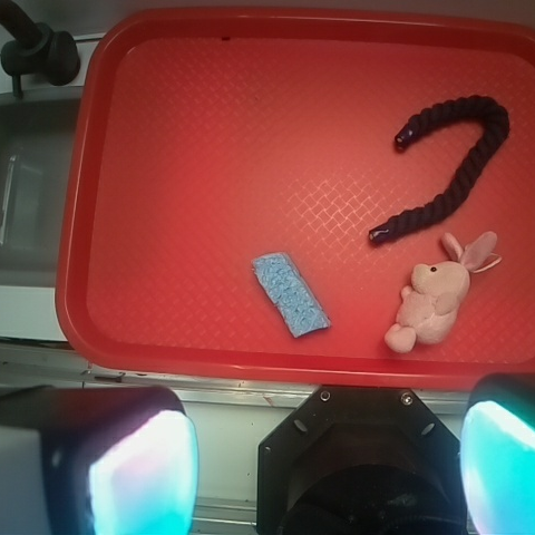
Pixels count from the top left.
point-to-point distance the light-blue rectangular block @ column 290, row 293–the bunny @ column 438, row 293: 0.105 m
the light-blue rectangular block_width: 0.027 m
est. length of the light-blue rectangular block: 0.066 m
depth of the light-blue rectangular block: 0.268 m
